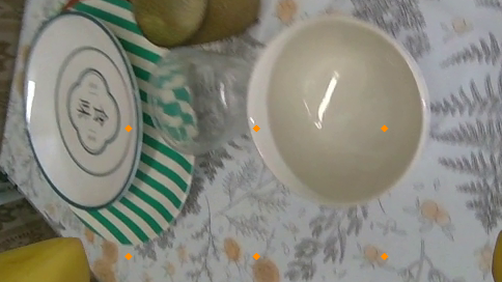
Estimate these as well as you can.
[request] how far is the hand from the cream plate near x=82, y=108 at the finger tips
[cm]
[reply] The fingertips are 39.4 cm from the cream plate near x=82, y=108.
